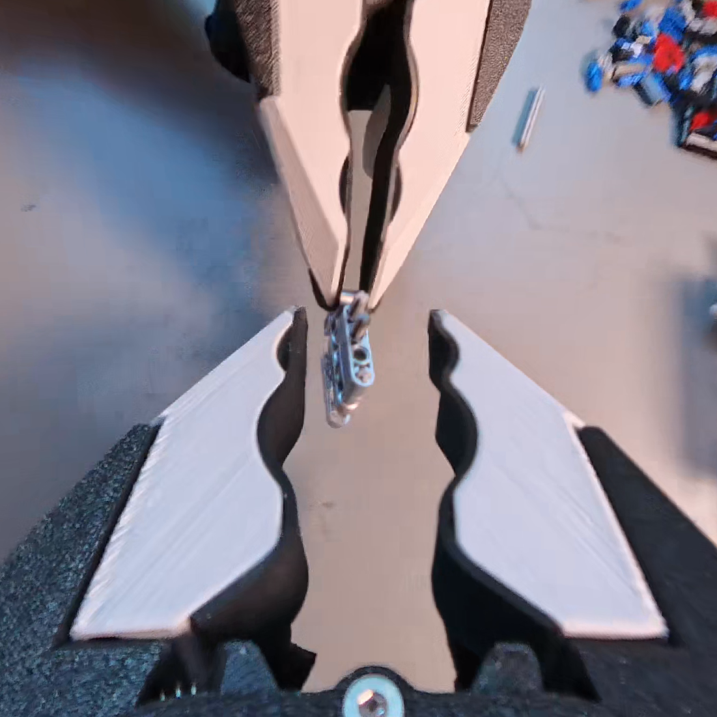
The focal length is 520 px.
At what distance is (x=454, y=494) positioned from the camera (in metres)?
0.080

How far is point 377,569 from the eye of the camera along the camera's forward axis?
0.185 m

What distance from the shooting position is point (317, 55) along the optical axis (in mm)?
149

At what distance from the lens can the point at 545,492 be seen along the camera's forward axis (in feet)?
0.263

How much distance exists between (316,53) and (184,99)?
131mm

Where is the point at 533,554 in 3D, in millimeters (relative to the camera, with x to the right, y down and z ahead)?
(24, 27, 70)

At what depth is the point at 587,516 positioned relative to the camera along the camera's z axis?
0.076m

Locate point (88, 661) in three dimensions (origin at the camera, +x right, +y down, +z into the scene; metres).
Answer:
(-0.031, 0.034, 0.059)

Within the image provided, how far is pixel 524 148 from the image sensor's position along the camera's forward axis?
0.261 metres

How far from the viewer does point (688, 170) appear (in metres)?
0.266

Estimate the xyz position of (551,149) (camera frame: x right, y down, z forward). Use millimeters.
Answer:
(97, -104, 263)

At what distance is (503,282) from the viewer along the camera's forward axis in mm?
233

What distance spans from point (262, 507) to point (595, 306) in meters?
0.201

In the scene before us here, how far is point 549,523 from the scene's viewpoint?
2.95 inches

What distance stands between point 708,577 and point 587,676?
0.024 m
